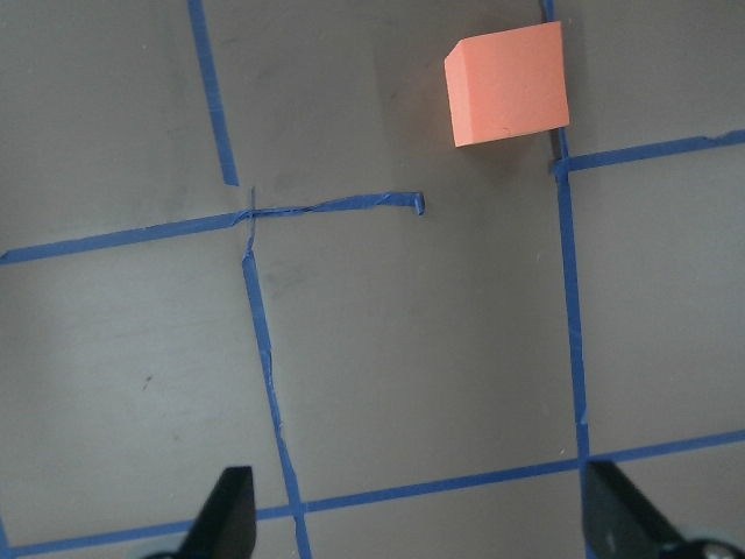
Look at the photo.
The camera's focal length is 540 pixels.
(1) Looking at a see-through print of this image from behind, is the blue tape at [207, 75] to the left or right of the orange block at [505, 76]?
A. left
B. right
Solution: B
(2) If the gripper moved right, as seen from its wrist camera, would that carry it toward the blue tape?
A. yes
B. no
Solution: B
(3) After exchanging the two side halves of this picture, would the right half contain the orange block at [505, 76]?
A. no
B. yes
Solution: A
